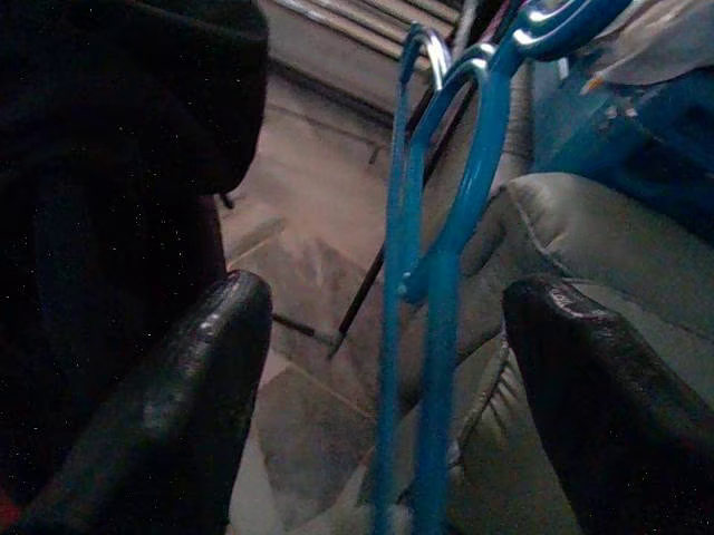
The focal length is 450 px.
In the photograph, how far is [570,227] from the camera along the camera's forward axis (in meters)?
0.48

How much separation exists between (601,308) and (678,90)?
52.7 cm

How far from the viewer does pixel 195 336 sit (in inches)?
2.73

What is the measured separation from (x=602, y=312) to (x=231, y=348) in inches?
2.45

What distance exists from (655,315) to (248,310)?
0.44m

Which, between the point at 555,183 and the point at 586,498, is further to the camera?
the point at 555,183

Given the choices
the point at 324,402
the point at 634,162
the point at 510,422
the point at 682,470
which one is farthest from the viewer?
the point at 324,402

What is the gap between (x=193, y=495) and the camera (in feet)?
0.21

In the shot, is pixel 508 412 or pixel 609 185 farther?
pixel 609 185

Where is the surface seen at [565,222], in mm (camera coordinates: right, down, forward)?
(226, -43, 490)

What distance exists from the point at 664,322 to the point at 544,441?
405 millimetres

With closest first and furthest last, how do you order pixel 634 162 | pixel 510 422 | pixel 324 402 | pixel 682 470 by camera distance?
pixel 682 470
pixel 510 422
pixel 634 162
pixel 324 402

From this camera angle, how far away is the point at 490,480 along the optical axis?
1.147 ft

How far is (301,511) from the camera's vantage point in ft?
2.43

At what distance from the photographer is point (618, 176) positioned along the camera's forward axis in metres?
0.54

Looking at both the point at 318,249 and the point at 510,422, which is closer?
the point at 510,422

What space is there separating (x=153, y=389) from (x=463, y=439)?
34.6 centimetres

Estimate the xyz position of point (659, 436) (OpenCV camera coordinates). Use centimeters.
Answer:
(3.8, 2.2, 5.7)

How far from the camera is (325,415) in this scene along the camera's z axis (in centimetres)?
83.0

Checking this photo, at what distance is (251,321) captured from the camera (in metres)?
0.09

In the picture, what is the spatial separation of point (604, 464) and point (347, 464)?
80.9 centimetres

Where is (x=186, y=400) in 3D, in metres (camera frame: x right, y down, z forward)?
(-0.023, 0.019, 0.060)

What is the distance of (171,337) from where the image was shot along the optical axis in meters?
0.07
